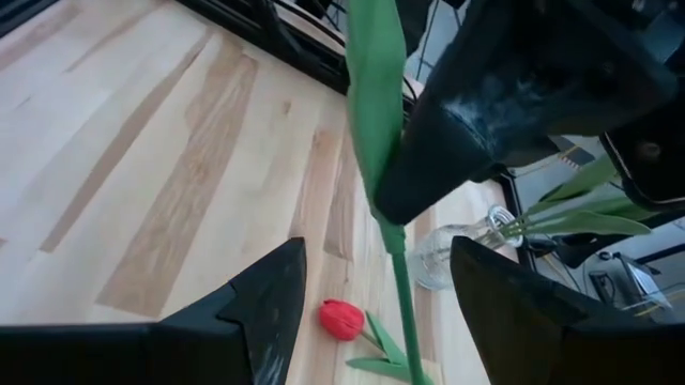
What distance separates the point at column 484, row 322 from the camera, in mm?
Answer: about 85 mm
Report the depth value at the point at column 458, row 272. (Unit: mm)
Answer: about 99 mm
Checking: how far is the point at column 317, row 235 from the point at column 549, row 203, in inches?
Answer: about 9.4 in
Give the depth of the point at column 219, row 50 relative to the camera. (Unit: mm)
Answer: about 479 mm
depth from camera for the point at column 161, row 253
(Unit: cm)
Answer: about 30.6 cm
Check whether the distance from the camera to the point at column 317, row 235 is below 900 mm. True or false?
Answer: true
